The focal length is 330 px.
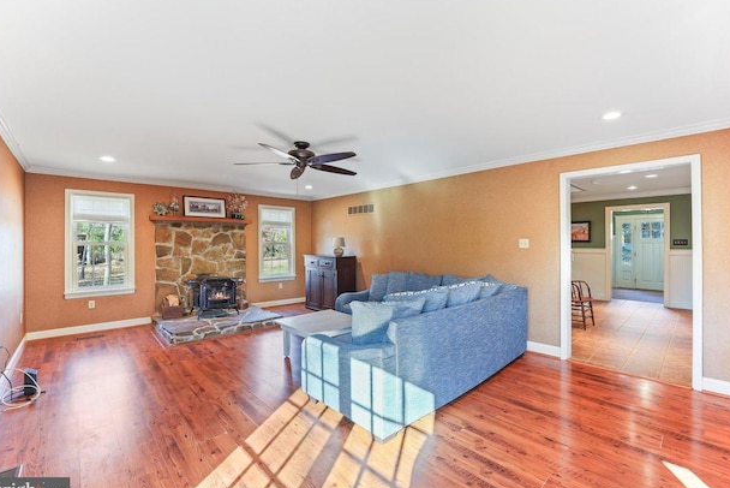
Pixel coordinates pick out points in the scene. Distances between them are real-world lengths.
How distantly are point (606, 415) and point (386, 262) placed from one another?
4198mm

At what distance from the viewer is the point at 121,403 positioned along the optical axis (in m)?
2.98

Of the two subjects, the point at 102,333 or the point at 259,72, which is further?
the point at 102,333

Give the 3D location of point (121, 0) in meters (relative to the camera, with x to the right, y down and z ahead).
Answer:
(-1.14, -1.14, 1.61)

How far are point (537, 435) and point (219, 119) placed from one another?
12.1ft

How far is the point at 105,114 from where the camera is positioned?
3.01m

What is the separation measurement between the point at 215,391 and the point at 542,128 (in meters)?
4.08

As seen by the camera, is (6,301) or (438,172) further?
(438,172)

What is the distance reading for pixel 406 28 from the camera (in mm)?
1799

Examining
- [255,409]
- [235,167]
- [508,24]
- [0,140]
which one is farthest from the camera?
[235,167]

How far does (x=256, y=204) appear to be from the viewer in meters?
7.40

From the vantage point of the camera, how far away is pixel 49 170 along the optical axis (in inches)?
200

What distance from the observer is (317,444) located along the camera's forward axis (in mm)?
2327

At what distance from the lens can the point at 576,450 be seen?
7.28ft

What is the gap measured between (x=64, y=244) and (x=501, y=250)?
652 cm

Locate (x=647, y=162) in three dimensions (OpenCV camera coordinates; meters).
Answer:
(2.97, -0.85, 3.47)

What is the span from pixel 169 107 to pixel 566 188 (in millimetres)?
4286

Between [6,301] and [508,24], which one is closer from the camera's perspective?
[508,24]

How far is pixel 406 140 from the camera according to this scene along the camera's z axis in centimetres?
372

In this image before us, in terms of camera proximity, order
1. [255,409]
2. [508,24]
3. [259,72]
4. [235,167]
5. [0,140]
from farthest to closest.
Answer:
[235,167], [0,140], [255,409], [259,72], [508,24]

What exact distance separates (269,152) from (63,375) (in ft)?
10.9

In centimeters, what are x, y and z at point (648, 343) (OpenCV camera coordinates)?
(390, 136, 449)

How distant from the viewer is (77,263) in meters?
5.37
